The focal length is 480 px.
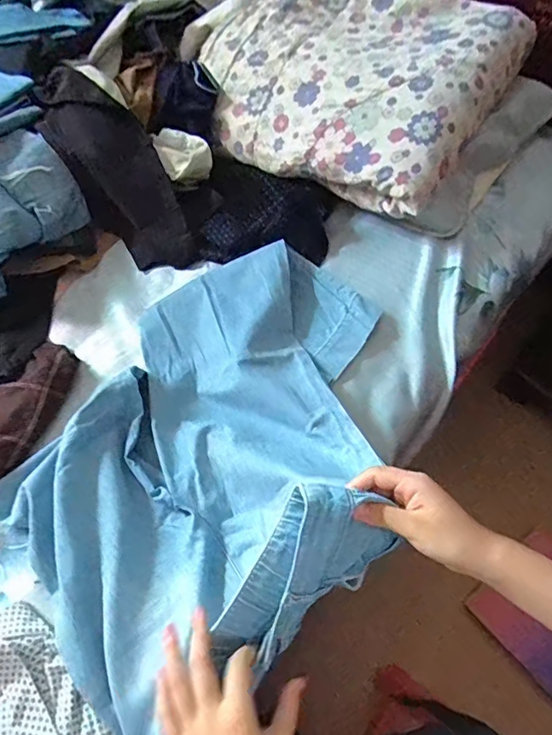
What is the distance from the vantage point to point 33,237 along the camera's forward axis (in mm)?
753

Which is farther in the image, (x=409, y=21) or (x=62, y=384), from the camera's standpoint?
(x=409, y=21)

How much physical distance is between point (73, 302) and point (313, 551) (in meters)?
0.586

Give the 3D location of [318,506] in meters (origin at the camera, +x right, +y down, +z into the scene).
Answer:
(0.033, 0.108, 0.374)

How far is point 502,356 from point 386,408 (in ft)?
2.139

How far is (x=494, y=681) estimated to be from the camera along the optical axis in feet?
3.257

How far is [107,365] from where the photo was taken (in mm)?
710

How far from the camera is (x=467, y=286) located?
2.541 feet

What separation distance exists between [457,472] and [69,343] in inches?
47.16

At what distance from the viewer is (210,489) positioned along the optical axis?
1.897 ft

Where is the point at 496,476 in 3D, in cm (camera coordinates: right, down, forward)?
(64.3, 32.0, 142.4)

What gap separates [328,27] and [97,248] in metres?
0.560

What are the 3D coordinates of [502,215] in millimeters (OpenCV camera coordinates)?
(388, -259, 862)

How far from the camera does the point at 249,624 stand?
1.291 feet

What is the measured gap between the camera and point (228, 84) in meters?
0.869

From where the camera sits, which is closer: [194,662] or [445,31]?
[194,662]

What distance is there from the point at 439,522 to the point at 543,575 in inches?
3.23

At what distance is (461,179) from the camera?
32.37 inches

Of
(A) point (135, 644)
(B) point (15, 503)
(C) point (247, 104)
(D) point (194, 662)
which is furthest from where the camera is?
(C) point (247, 104)

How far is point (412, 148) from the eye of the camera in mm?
741

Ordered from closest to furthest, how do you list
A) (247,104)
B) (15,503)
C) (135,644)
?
(135,644) → (15,503) → (247,104)

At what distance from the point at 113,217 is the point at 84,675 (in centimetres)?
67.7

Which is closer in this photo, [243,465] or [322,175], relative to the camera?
[243,465]
